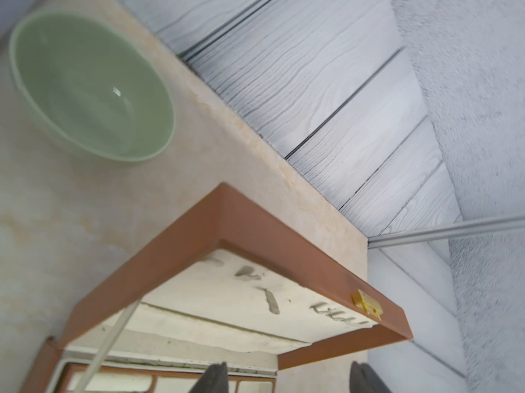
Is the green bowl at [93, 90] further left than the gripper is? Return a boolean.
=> True
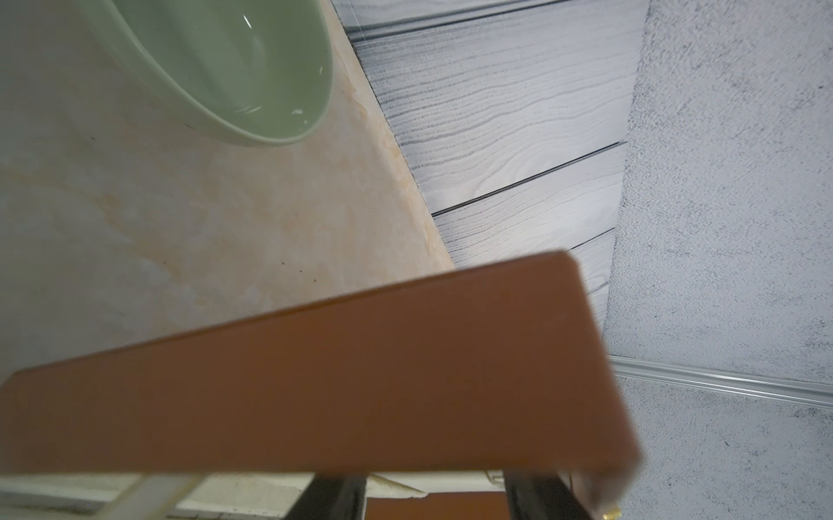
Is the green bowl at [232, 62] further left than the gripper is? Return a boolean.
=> True
